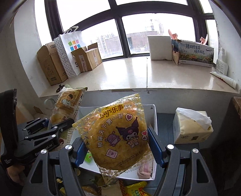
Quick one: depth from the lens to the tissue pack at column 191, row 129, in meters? About 0.202 meters.
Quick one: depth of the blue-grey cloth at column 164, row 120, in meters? About 0.343 meters.
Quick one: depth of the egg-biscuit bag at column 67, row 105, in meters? About 0.166 meters.
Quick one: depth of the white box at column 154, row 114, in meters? About 0.246 meters.
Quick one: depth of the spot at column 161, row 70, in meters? About 0.422 meters.
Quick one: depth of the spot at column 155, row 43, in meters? About 0.480 meters.
